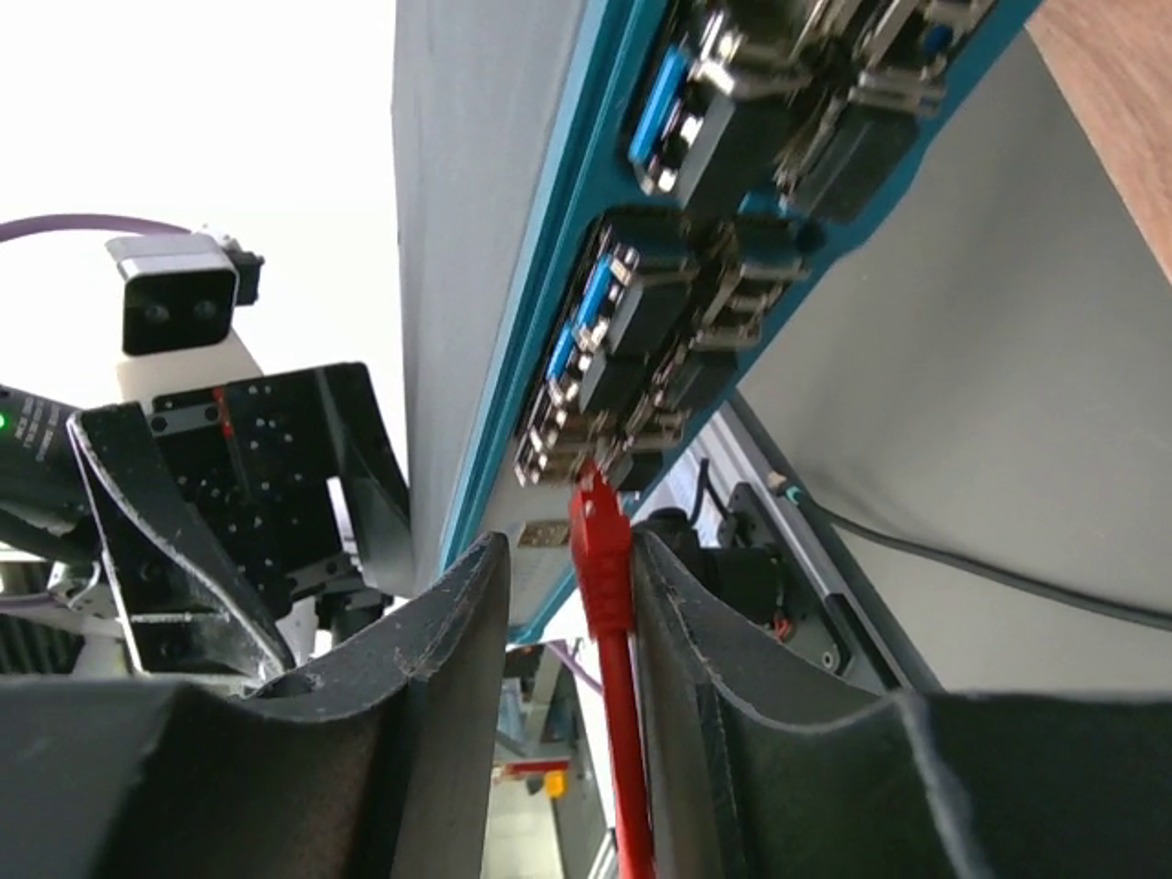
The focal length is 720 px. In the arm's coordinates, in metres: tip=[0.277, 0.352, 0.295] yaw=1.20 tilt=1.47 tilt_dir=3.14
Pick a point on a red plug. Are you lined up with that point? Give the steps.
Red plug: at (599, 526)
Where the gripper would land, going straight down: right of the picture
Error right in the picture ~ 0.015 m (measured parallel to the ground, though from here the point appears left of the landing spot)
Error up in the picture ~ 0.000 m
Picture right, in the arm's axes = (cos(yaw), sin(yaw)) = (cos(1.20), sin(1.20)) = (0.362, 0.932)
Picture up, in the arm's axes = (-sin(yaw), cos(yaw)) = (-0.932, 0.362)
Move = error right * picture right + error up * picture up = 0.015 * (0.362, 0.932) + 0.000 * (-0.932, 0.362) = (0.005, 0.014) m
Target = tip + move = (0.277, 0.352) + (0.005, 0.014) = (0.282, 0.366) m
Distance to move = sqrt(0.005**2 + 0.014**2) = 0.015 m
Lined up (within 0.02 m)? 0.015 < 0.02, so yes
